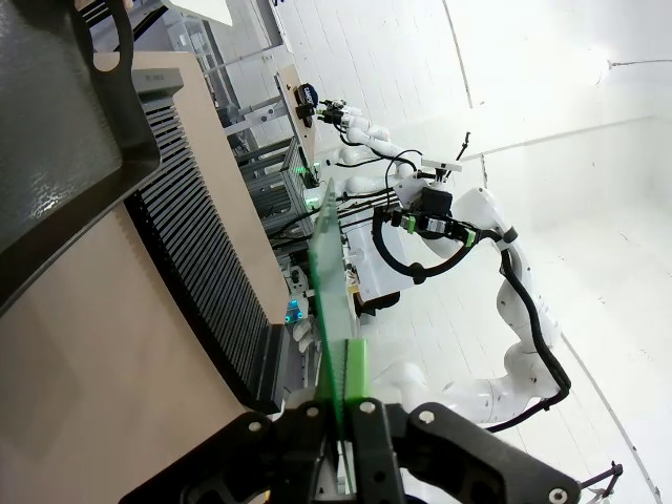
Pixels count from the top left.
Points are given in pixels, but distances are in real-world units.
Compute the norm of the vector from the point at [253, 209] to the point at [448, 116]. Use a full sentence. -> The straight-line distance between the point at [253, 209] and the point at [448, 116] is 380 cm.
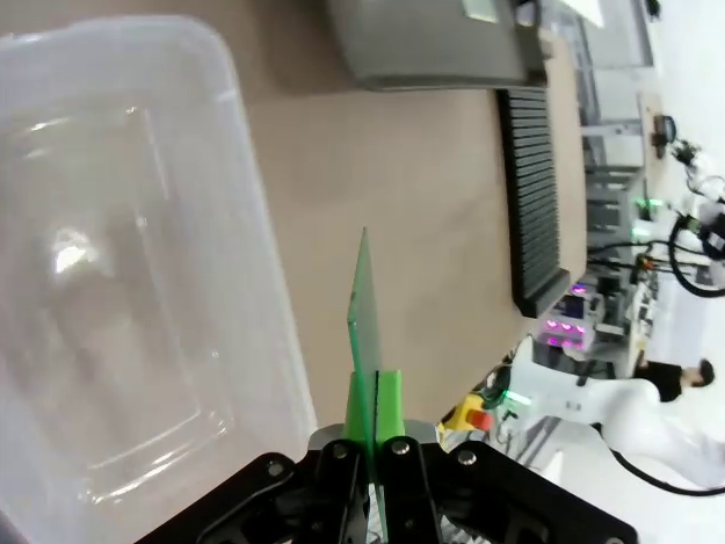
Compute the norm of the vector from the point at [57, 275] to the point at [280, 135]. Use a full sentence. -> The straight-line distance between the point at [57, 275] and the point at [280, 135] is 21 cm.
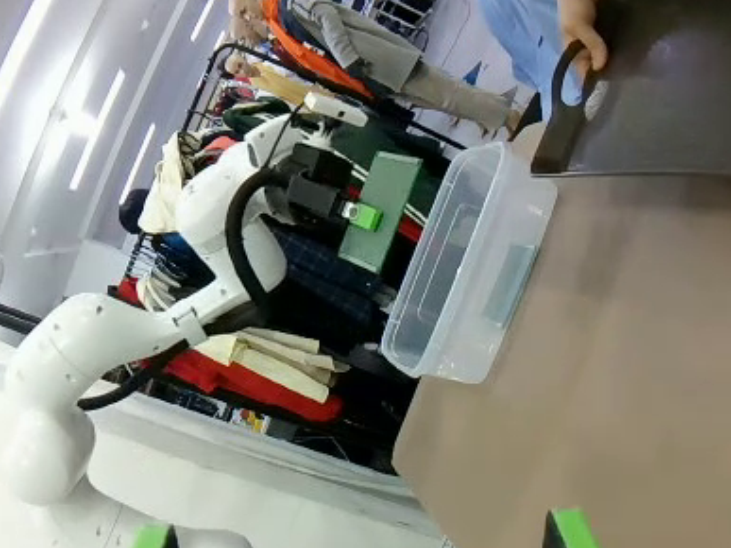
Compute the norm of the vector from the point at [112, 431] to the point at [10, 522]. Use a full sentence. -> The straight-line distance between the point at [112, 431] and the point at [10, 522] is 24 cm.
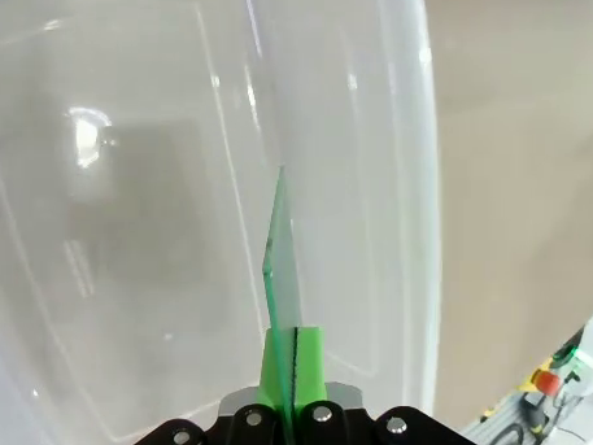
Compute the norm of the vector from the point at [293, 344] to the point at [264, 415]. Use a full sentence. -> The straight-line distance between the point at [293, 344] and the point at [264, 415] is 3 cm.
